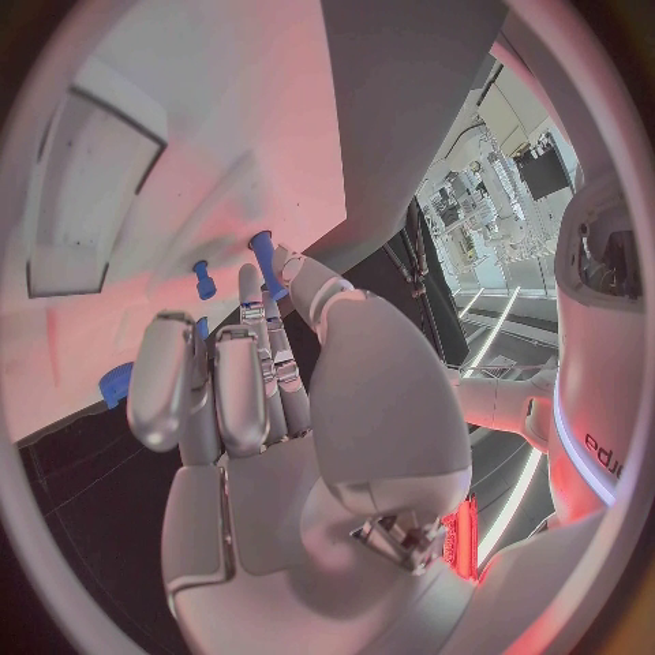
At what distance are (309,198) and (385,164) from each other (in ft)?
0.29

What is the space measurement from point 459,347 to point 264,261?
5.217ft

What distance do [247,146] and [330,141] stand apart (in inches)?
2.16

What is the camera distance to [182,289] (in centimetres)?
12.4

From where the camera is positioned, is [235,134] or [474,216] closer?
[235,134]

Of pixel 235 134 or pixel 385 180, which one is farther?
pixel 385 180

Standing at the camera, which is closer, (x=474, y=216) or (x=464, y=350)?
(x=464, y=350)

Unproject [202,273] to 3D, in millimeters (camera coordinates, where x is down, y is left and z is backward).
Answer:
(-30, 82, -113)

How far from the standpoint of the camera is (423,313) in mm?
613

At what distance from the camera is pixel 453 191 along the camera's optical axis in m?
2.10

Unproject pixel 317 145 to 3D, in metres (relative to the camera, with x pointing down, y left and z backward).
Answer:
(-0.089, 0.002, -0.093)

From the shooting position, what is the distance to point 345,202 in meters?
0.18

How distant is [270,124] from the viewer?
0.07 metres

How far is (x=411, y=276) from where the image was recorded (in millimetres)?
628

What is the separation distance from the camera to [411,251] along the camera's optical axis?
633 millimetres

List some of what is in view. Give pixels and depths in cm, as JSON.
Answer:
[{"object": "board", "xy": [164, 205], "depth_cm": 6.1}, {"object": "blue peg", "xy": [262, 259], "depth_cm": 13.0}]

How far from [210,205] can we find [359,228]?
0.26m

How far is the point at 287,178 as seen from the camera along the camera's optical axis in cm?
10.5
